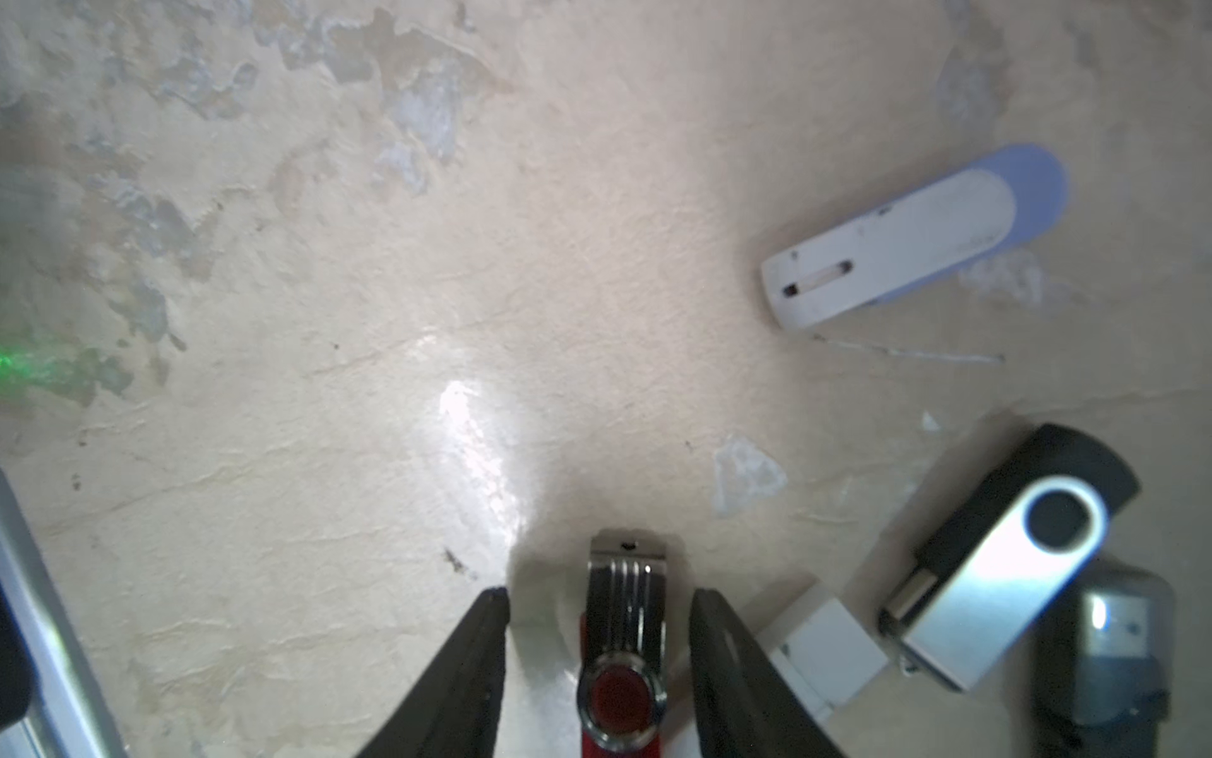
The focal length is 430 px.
(1) Ignore everything else; how wide is the white-and-lavender drive @ 919,235? Tell me briefly.
Solution: Best guess: 1.8 cm.
(2) distance from camera to the red usb flash drive @ 627,649? Answer in a sentence.
Solution: The depth is 9.1 cm.
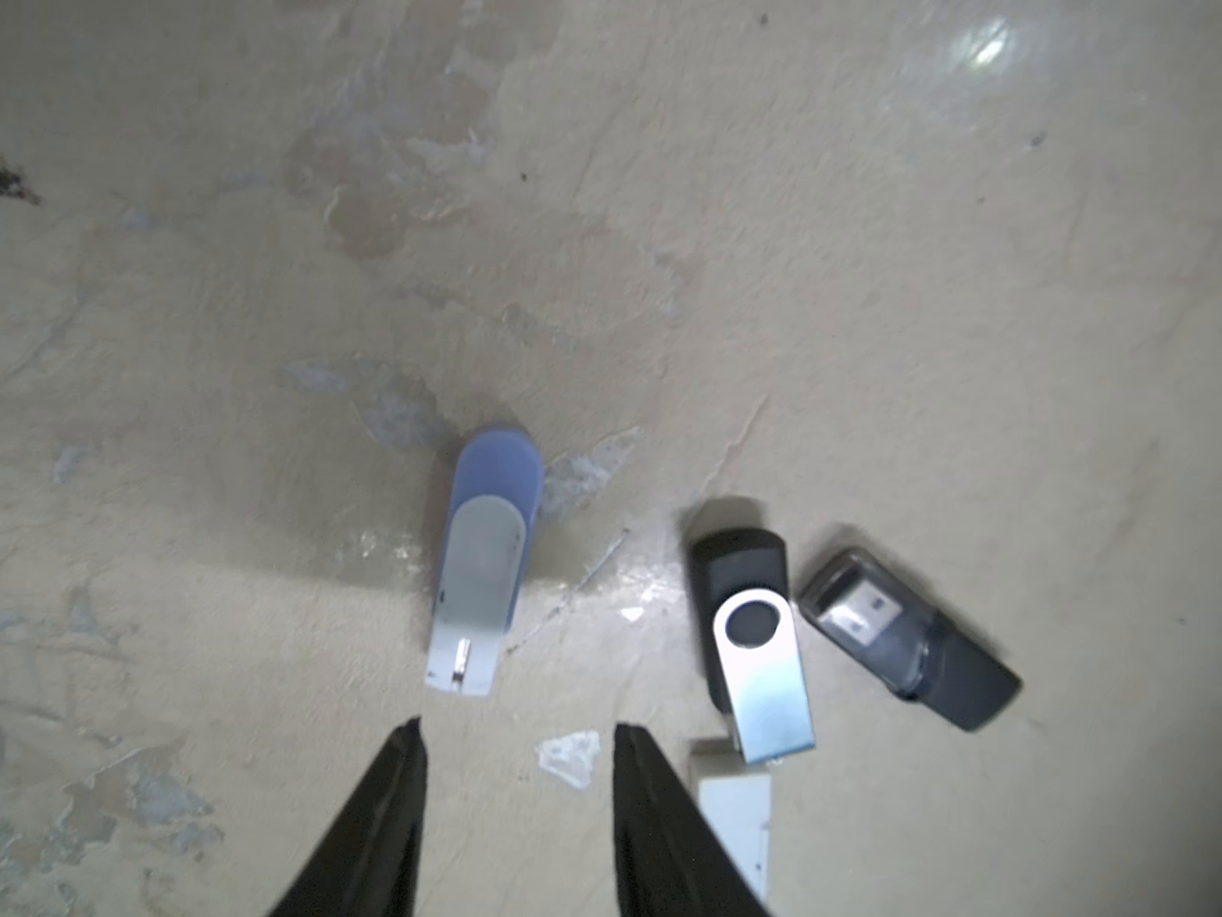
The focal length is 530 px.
(3) Ignore everything else; how wide is the blue drive @ 488,562? Tell me briefly.
Solution: Best guess: 1.7 cm.
(4) distance from camera to the blue drive @ 488,562? Answer in a sentence.
Solution: The depth is 11.1 cm.
